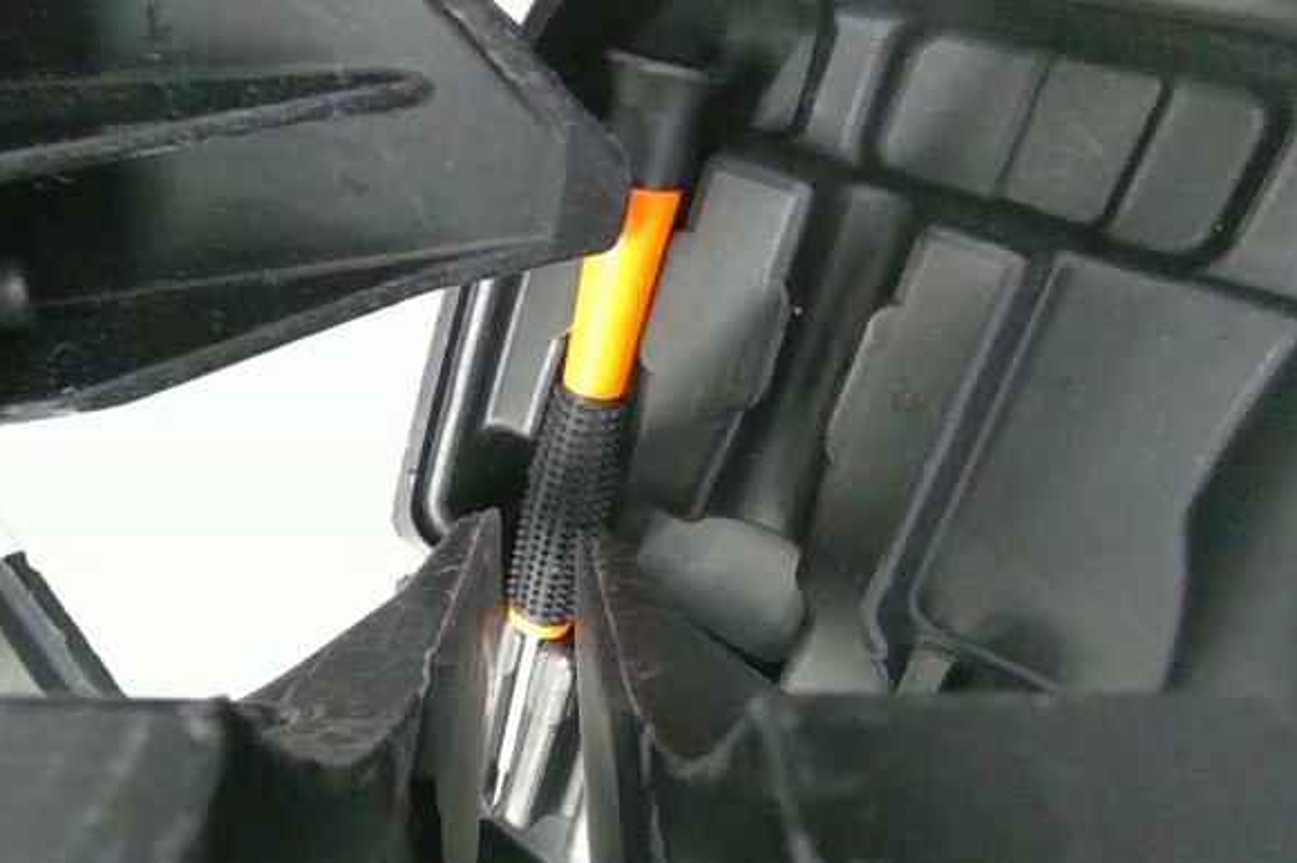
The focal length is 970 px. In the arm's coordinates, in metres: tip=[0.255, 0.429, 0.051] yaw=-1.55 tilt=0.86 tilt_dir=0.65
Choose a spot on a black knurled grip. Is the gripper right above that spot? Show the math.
Black knurled grip: pixel (571, 497)
Spot straight below the gripper: (552, 532)
Gap right in the picture ~ 0.003 m
Gap up in the picture ~ 0.007 m
Picture right, in the arm's axes = (cos(yaw), sin(yaw)) = (cos(-1.55), sin(-1.55)) = (0.021, -1.000)
Picture up, in the arm's axes = (-sin(yaw), cos(yaw)) = (1.000, 0.021)
Move = gap right * picture right + gap up * picture up = 0.003 * (0.021, -1.000) + 0.007 * (1.000, 0.021) = (0.007, -0.003) m
Target = tip + move = (0.255, 0.429) + (0.007, -0.003) = (0.262, 0.426) m
Length of the move = sqrt(0.007**2 + (-0.003)**2) = 0.008 m
Lined up (within 0.02 m)? 0.008 < 0.02, so yes
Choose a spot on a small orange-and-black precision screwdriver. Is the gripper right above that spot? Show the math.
Small orange-and-black precision screwdriver: pixel (663, 92)
Spot straight below the gripper: (552, 532)
Gap right in the picture ~ 0.019 m
Gap up in the picture ~ 0.066 m
Picture right, in the arm's axes = (cos(yaw), sin(yaw)) = (cos(-1.55), sin(-1.55)) = (0.021, -1.000)
Picture up, in the arm's axes = (-sin(yaw), cos(yaw)) = (1.000, 0.021)
Move = gap right * picture right + gap up * picture up = 0.019 * (0.021, -1.000) + 0.066 * (1.000, 0.021) = (0.066, -0.018) m
Target = tip + move = (0.255, 0.429) + (0.066, -0.018) = (0.321, 0.411) m
Length of the move = sqrt(0.066**2 + (-0.018)**2) = 0.068 m
Lined up (within 0.02 m)? 0.068 >= 0.02, so no
